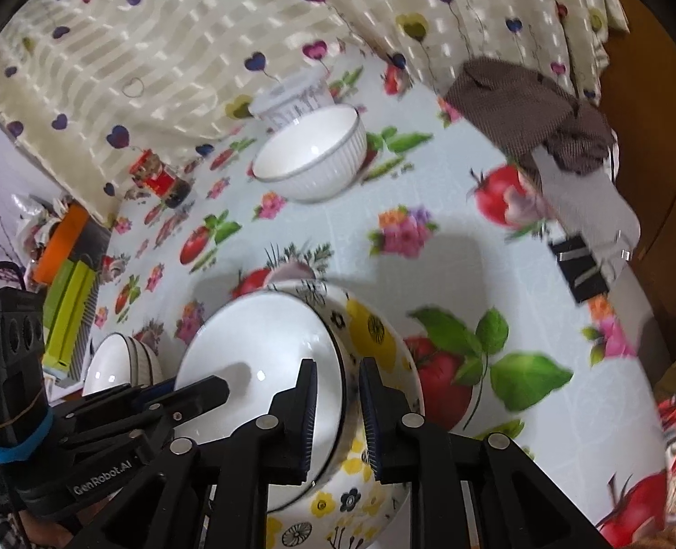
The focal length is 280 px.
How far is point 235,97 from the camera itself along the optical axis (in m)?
0.498

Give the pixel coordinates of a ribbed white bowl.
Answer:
(307, 156)

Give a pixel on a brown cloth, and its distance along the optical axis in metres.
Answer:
(532, 101), 0.370 metres

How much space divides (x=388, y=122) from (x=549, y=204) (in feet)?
0.722

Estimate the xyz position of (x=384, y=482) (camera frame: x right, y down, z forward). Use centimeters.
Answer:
(1.3, 5.8, 6.2)

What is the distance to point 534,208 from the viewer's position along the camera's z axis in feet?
0.572

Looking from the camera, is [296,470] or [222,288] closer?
[296,470]

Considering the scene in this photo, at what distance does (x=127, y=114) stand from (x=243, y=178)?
0.384 meters

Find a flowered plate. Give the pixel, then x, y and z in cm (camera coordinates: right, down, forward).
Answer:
(371, 325), at (1.7, 2.6, 13.9)

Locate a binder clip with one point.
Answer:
[581,266]

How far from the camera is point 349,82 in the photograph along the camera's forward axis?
42.5 centimetres

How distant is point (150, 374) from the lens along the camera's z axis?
22.7cm

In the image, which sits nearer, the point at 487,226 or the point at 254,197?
the point at 487,226

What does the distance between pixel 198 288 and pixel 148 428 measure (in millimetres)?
233

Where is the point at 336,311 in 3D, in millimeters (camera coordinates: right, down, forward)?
(-1, 20, 151)

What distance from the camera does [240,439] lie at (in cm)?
6.6

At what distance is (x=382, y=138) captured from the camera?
30.0 centimetres

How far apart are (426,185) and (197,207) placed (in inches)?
15.20

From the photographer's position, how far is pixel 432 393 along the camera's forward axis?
0.490ft

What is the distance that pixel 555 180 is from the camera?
386 millimetres

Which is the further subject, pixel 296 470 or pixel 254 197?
pixel 254 197
